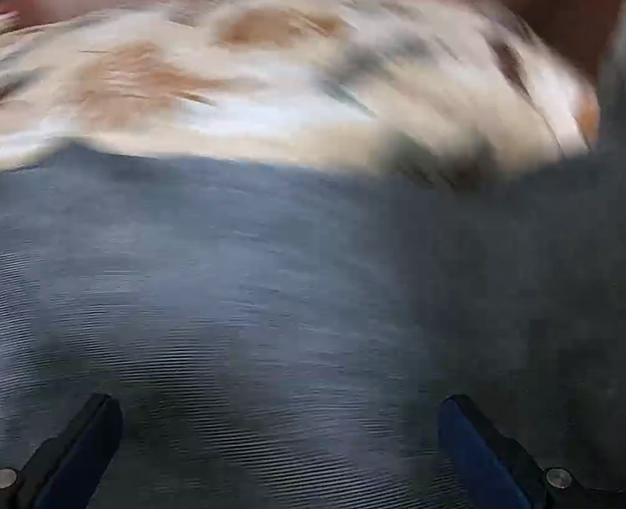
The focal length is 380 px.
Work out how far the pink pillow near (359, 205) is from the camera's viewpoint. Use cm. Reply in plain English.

I'd need a view that shows the pink pillow, and this one doesn't.

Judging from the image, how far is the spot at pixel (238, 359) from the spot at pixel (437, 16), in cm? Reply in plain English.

About 51.3 cm.

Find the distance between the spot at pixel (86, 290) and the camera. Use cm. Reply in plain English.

13.7 cm or so.

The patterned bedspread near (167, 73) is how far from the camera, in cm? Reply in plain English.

Depth: 26.3 cm.

